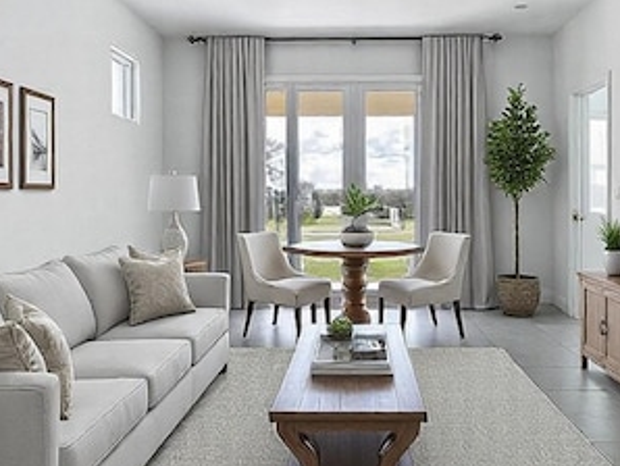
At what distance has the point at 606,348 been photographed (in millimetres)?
4477

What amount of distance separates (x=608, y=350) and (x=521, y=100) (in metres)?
3.25

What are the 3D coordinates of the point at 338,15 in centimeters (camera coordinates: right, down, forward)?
(26, -194, 658)

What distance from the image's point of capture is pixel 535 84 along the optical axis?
24.2ft

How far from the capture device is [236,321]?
6.89m

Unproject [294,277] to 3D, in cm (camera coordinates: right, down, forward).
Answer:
(-12, 38, 658)

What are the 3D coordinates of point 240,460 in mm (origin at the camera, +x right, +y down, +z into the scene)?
(-297, 993, 3361)

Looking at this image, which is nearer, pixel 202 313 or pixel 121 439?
pixel 121 439

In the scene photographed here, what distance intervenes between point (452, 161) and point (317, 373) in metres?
4.65

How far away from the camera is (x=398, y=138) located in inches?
299

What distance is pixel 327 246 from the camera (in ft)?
19.5

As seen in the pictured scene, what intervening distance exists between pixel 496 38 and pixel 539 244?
213 cm

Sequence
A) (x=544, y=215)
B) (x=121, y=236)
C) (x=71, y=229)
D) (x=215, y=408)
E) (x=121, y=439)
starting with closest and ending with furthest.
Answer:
(x=121, y=439), (x=215, y=408), (x=71, y=229), (x=121, y=236), (x=544, y=215)

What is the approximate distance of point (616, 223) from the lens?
5.38m

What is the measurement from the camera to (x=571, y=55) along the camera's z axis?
6673 mm

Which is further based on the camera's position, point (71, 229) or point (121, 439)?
point (71, 229)

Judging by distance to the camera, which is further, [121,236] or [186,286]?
[121,236]

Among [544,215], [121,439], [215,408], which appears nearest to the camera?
[121,439]

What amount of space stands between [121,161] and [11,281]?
286 cm

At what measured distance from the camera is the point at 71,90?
5.18 meters

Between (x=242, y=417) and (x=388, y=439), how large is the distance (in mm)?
1079

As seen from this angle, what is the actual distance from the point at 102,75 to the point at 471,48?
11.7 feet

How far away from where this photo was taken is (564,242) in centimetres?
700
